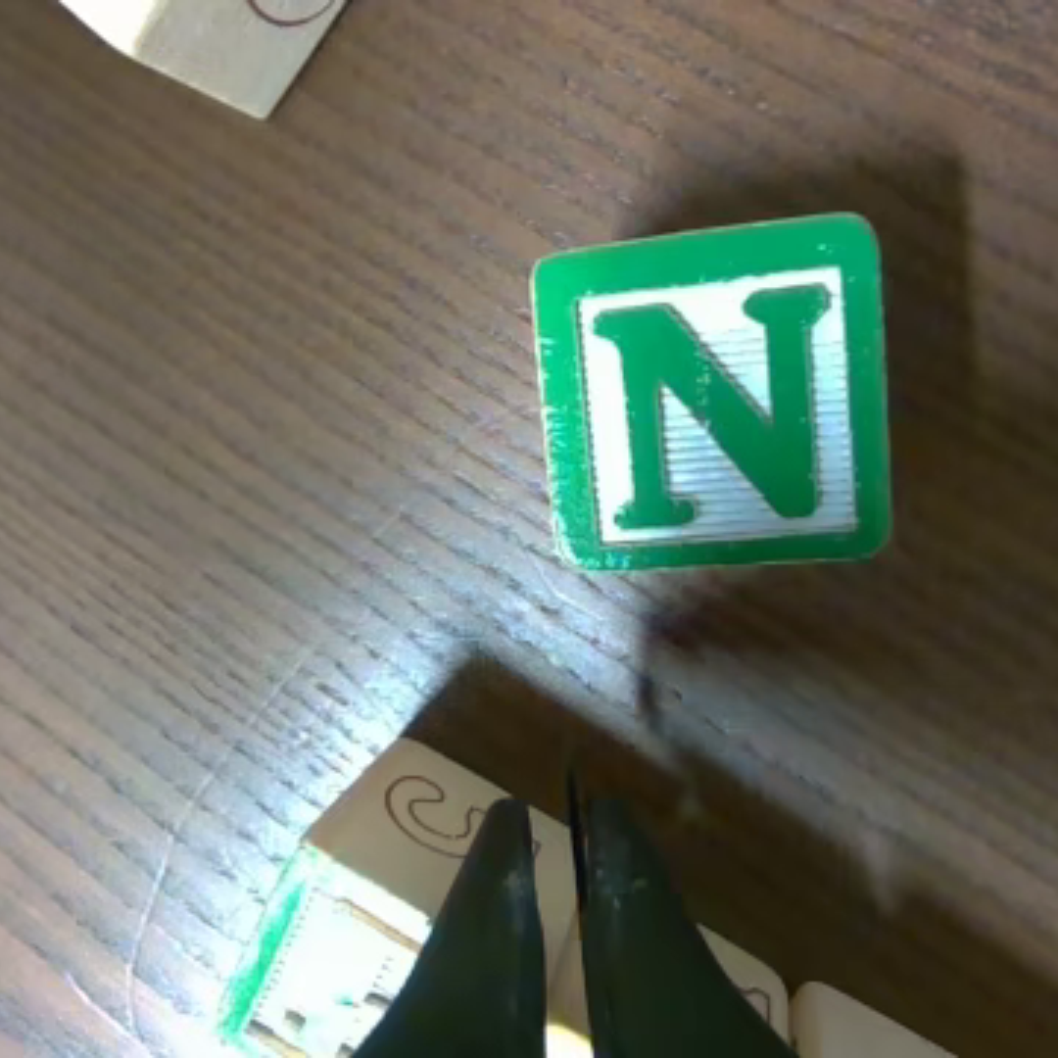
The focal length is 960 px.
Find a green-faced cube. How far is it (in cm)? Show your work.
Position in the image: (706, 327)
Edge pixels: (546, 411), (882, 383)
Size in the image = √((882 − 546)² + (411 − 383)²) = 337 px
Actual size ≈ 2.8 cm
Depth = focal length × actual size ÷ size in the image = 960 × 2.8 ÷ 337 = 8.0 cm
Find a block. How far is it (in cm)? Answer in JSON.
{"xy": [198, 48], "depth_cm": 9.7}
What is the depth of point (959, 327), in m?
0.10
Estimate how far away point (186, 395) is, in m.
0.13
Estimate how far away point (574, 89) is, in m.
0.11
